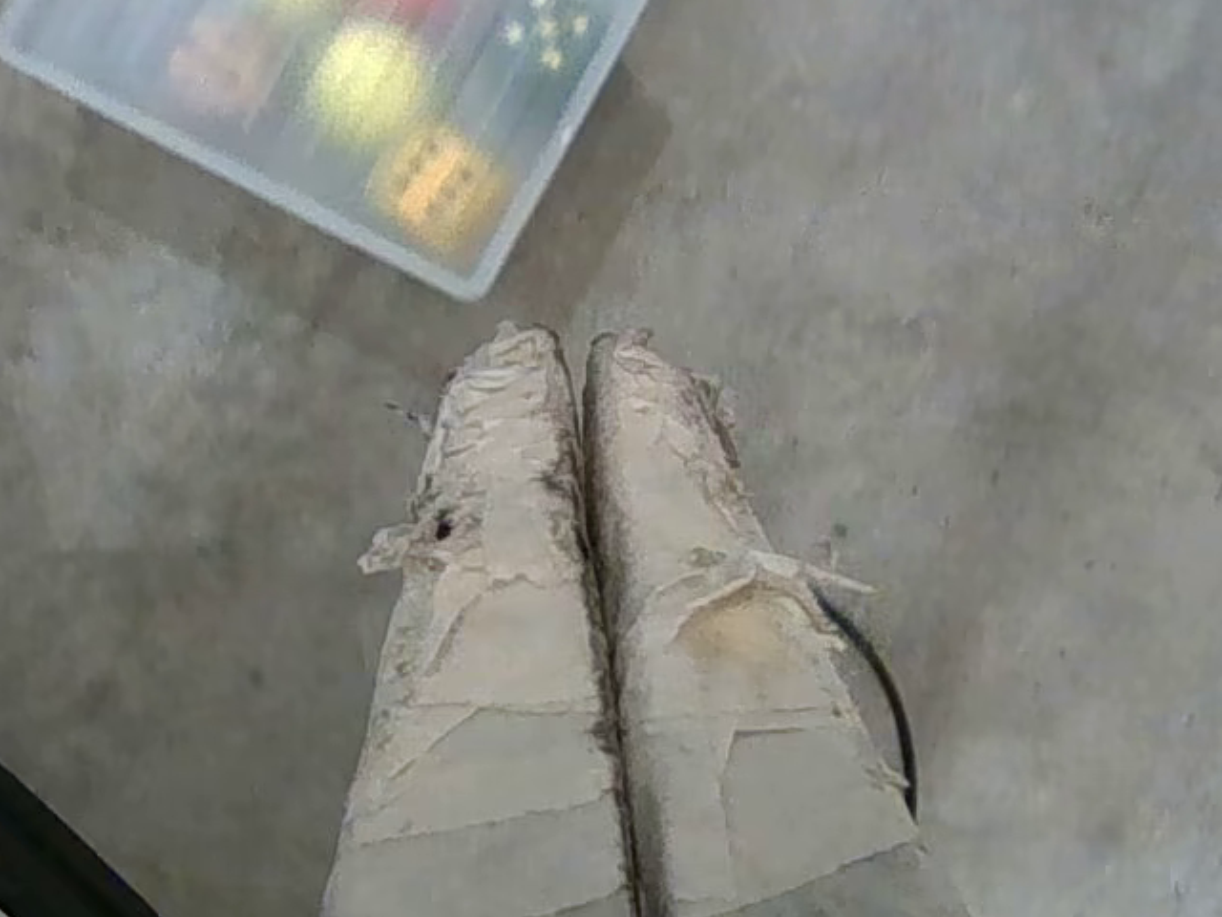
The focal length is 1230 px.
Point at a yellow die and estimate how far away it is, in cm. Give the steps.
Location: (434, 178)
Endpoints: (393, 148), (483, 224)
Size in the image = sqrt((483 - 393)^2 + (224 - 148)^2) = 118 px
Real size: about 5.6 cm
Depth = focal length * real size / size in the image = 1230 * 5.6 / 118 = 58.4 cm
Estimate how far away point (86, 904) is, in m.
0.400
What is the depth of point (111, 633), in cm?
60.7
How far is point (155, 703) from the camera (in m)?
0.602
